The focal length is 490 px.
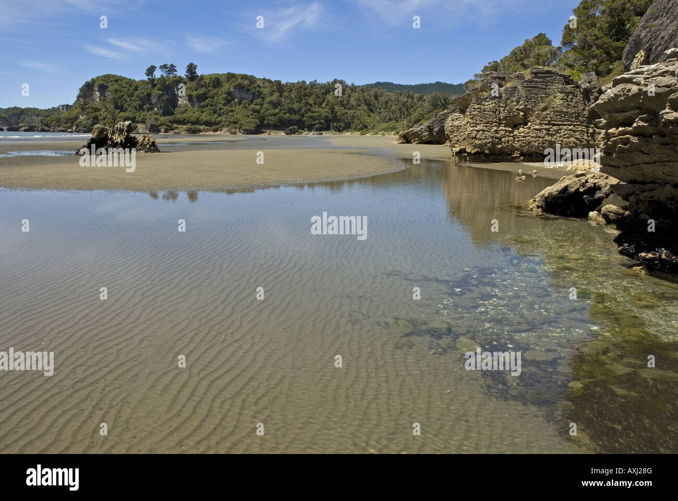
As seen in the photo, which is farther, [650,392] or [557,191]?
[557,191]

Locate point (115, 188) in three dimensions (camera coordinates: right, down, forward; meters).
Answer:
(-8.55, -2.38, 18.66)

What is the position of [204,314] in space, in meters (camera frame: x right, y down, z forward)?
(-1.90, 0.91, 6.91)

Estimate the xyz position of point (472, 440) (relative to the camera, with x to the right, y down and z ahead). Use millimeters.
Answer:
(1198, 1703, 4367)

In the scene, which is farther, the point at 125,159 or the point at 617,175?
the point at 125,159

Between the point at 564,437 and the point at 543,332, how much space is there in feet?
7.76

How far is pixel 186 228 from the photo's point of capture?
1201cm

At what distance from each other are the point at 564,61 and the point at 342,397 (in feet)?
134

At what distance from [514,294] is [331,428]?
4631 mm

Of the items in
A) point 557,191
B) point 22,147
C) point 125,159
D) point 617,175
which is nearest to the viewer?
point 617,175

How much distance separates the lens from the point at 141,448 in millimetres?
4141

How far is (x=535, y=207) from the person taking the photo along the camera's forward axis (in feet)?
49.1

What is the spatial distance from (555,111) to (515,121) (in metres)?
2.06

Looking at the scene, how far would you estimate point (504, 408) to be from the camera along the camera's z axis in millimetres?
4867

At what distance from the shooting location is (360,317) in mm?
7004

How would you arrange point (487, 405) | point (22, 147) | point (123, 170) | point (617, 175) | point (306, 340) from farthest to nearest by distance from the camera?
point (22, 147) > point (123, 170) > point (617, 175) > point (306, 340) > point (487, 405)

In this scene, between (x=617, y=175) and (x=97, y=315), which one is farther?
(x=617, y=175)

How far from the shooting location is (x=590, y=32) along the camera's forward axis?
37.0 m

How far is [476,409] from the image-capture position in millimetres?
4836

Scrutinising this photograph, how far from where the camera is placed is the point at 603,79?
28156mm

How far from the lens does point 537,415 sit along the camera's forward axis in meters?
4.73

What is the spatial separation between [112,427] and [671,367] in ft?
19.8

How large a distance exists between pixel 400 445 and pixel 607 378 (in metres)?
2.74
